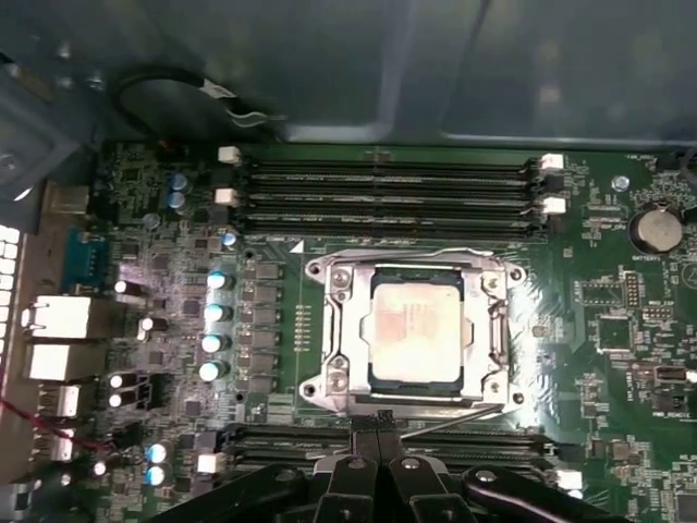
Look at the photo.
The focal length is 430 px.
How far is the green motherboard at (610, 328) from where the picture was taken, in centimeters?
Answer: ~19.8 cm.
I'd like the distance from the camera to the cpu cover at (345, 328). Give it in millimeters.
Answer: ~195 mm.
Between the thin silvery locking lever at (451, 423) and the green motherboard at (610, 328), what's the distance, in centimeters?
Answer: ~8.6 cm.
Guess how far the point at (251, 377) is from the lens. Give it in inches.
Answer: ~7.6 in.
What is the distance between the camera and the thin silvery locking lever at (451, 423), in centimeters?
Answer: ~19.1 cm.
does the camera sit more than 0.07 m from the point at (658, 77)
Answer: Yes.
